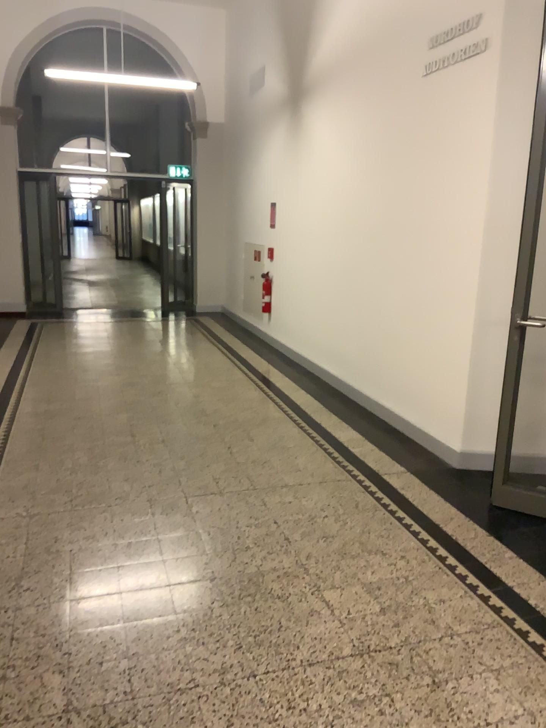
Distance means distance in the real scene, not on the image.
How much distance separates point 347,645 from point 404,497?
135cm

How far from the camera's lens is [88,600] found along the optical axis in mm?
2439

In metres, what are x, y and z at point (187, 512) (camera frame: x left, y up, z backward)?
(0.44, -0.82, -3.19)

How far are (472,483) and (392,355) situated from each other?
4.36 feet

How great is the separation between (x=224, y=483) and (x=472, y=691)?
1.84 meters

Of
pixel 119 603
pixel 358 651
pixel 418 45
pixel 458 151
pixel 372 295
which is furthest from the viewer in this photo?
pixel 372 295

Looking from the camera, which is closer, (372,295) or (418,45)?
(418,45)

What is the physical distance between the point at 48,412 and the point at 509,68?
12.9 feet

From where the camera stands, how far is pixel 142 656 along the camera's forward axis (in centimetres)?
213

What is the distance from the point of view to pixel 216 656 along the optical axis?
2.14 metres

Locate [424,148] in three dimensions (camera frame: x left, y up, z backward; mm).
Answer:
(-1034, 1417, -4137)

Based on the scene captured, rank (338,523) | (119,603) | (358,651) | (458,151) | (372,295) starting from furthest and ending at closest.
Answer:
(372,295) → (458,151) → (338,523) → (119,603) → (358,651)

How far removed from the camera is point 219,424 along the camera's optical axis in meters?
4.57

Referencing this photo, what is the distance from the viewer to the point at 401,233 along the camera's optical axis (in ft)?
14.8

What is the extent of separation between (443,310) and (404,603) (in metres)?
2.07

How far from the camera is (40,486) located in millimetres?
3457

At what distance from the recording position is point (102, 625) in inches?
90.1

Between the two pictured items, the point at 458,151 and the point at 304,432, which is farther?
the point at 304,432

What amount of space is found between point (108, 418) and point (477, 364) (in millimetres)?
2699

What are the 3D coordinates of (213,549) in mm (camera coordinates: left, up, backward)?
(274, -904, -2846)

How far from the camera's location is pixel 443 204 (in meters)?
3.95

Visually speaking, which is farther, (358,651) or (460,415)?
(460,415)

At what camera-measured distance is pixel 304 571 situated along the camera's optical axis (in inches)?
106
